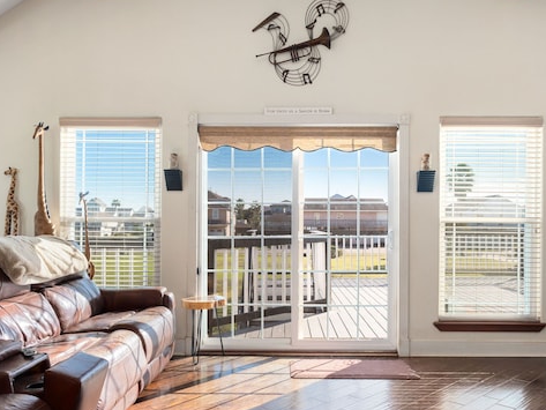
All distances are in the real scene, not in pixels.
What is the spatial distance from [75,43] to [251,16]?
1.60 meters

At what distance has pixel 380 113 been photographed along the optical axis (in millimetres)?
3934

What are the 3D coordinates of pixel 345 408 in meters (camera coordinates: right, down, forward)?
(0.47, 1.31, 2.76)

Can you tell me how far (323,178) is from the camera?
4.12m

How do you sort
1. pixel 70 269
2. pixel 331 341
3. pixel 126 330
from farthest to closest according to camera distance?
pixel 331 341, pixel 70 269, pixel 126 330

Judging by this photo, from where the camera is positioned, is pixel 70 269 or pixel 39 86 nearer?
pixel 70 269

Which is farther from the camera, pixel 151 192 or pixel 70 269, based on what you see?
pixel 151 192

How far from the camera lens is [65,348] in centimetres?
252

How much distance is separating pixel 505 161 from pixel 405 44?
1.39 m

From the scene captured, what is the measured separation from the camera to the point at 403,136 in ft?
12.8

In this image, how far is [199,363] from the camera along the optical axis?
3.71 m

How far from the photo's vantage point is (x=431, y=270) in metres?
3.86

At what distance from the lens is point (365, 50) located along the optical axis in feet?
13.0

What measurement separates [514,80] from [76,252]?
402 cm

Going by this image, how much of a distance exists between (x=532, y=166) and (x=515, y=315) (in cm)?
137

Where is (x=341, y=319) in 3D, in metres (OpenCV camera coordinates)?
(0.65, 1.08, 4.06)

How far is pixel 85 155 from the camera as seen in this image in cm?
414

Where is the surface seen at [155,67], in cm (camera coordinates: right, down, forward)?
(-106, -124, 408)

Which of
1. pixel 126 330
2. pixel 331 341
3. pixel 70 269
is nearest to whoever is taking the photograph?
pixel 126 330

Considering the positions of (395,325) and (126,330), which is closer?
(126,330)

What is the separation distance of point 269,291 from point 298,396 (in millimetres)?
1289

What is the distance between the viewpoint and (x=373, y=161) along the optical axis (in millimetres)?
4081

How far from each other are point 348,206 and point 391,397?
1765 mm
